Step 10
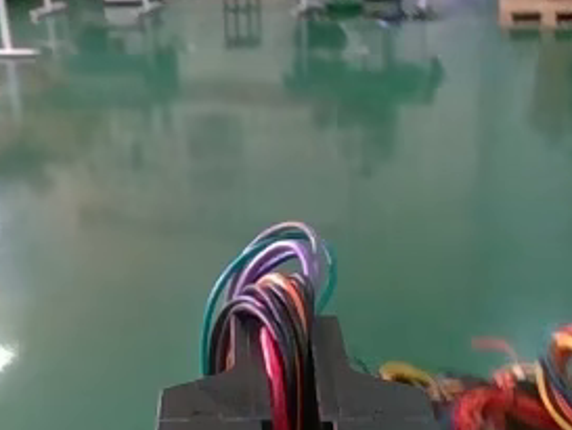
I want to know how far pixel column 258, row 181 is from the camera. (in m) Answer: 3.99
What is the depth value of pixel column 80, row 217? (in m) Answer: 3.64
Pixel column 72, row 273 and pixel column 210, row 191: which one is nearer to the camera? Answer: pixel column 72, row 273
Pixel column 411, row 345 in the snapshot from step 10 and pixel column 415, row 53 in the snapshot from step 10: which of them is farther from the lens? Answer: pixel column 415, row 53 in the snapshot from step 10
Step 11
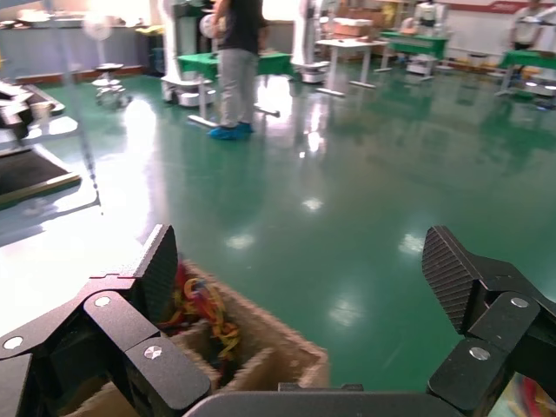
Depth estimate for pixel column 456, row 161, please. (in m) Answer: 3.62
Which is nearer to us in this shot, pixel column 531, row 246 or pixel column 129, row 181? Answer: pixel column 531, row 246
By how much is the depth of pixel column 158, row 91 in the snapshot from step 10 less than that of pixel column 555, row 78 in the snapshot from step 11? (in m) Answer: 1.03
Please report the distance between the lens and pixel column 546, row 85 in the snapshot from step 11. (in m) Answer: 6.45
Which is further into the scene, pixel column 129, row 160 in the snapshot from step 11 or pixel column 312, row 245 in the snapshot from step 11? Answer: pixel column 129, row 160 in the snapshot from step 11
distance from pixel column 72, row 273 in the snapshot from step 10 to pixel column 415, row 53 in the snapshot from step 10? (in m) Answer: 3.58
